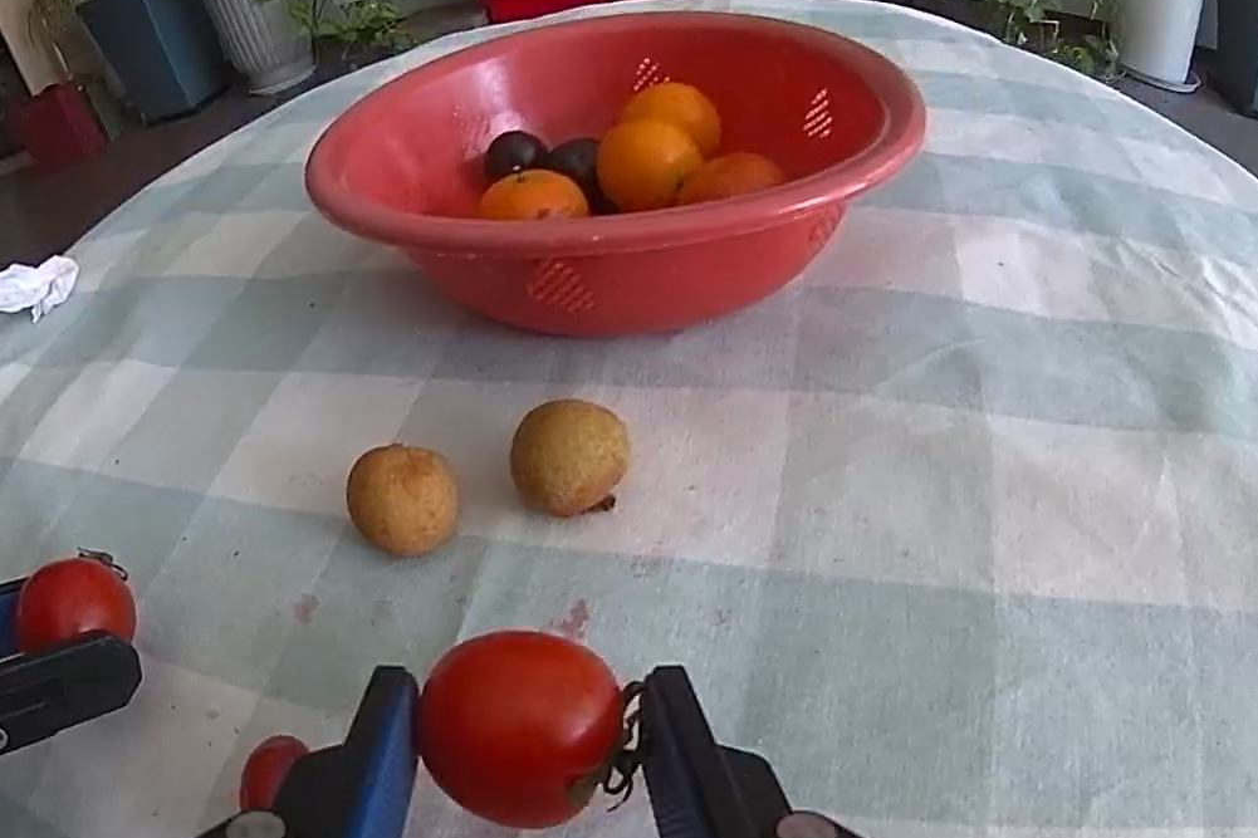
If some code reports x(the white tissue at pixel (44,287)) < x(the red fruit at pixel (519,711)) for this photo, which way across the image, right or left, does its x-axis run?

Right.

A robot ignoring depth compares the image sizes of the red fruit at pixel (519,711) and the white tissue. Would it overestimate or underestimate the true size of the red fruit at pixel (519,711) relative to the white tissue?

Overestimate.

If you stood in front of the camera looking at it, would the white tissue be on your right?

Yes.

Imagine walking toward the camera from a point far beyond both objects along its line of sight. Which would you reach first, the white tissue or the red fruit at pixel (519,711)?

The white tissue.

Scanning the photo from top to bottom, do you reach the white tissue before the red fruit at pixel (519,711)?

Yes.

